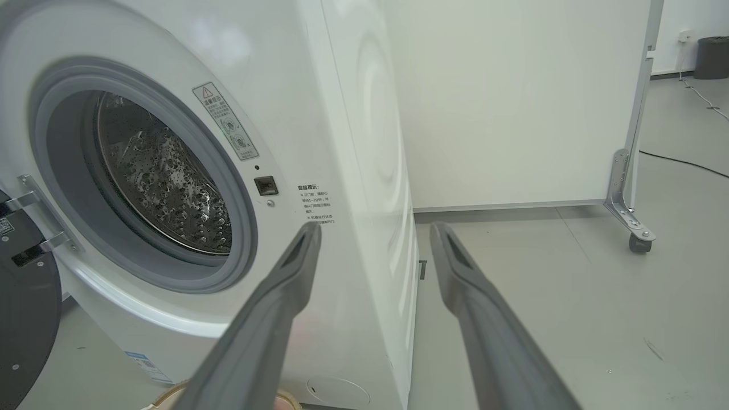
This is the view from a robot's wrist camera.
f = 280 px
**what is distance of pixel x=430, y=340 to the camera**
0.635 m

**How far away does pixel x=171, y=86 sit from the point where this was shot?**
0.273 m

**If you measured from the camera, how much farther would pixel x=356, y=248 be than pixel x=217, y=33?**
0.077 m

